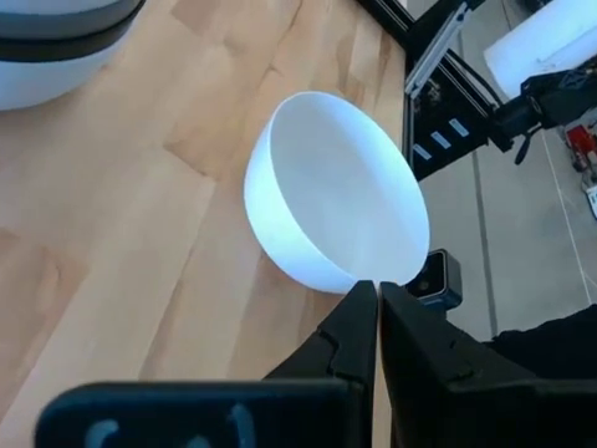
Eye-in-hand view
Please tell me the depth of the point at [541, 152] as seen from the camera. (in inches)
roughly 120 in

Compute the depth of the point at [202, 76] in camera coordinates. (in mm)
roughly 324 mm

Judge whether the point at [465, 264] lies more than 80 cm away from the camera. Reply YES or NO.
YES

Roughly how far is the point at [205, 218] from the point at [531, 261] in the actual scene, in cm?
roughly 238 cm

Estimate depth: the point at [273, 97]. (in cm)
roughly 37 cm

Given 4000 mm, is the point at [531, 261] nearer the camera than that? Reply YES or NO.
YES

